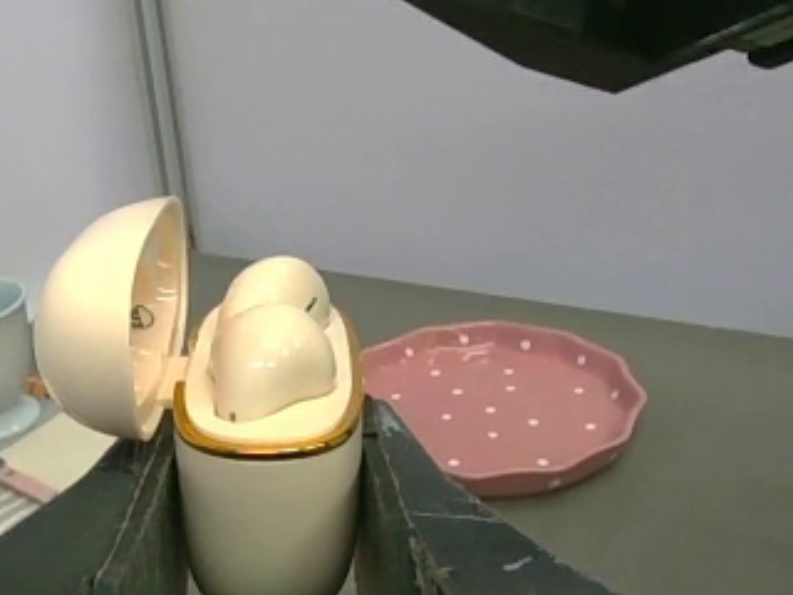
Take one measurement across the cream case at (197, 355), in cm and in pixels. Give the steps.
Real size ~ 5.3 cm
Endpoints: (95, 222), (351, 556)
Size in pixels = sqrt((351 - 95)**2 + (556 - 222)**2) = 421 px
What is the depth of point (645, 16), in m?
0.167
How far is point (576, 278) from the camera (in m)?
0.833
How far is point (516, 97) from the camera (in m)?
0.798
